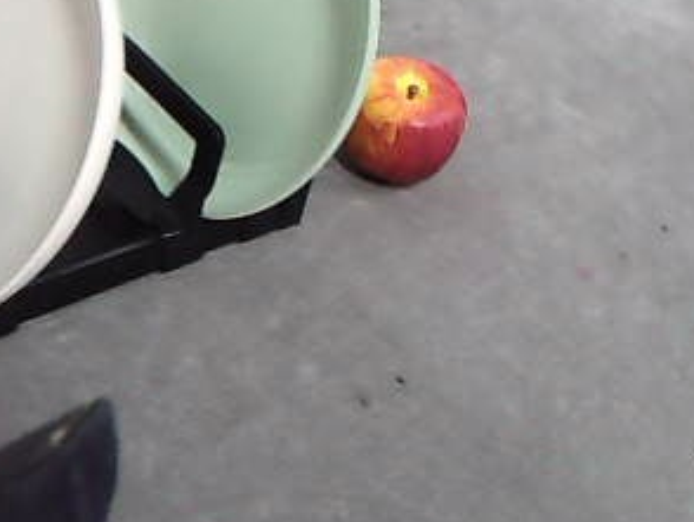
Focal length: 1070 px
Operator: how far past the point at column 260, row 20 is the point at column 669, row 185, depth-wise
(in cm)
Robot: ~16.8 cm
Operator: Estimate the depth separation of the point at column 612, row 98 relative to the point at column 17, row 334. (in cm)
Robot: ~28.3 cm
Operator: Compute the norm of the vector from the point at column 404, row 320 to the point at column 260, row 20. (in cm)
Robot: ~17.4 cm
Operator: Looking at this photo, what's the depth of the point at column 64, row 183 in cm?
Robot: ~44.0 cm
